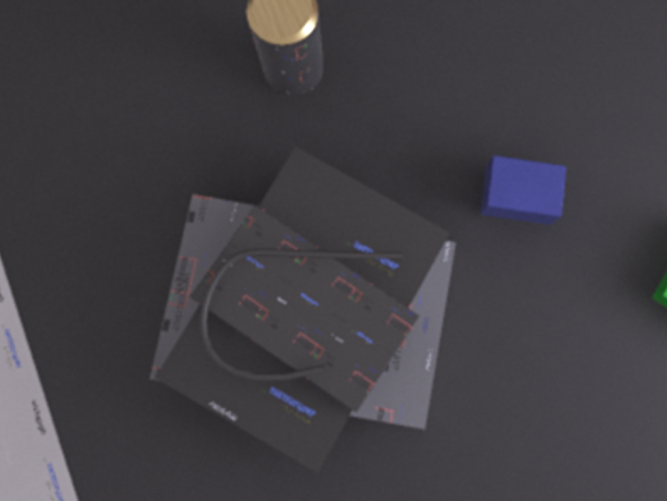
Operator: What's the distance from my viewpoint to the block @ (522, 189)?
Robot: Roughly 73.4 centimeters.
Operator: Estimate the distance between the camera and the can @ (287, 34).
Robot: Roughly 66.2 centimeters.
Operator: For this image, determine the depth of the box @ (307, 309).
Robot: Roughly 70.4 centimeters.
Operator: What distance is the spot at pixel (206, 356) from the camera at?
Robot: Roughly 72.2 centimeters.
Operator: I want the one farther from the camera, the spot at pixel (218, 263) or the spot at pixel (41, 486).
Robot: The spot at pixel (41, 486).
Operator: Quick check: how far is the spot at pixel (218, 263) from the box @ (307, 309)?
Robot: Roughly 7.8 centimeters.
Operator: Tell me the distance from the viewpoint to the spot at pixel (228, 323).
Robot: Roughly 70.5 centimeters.
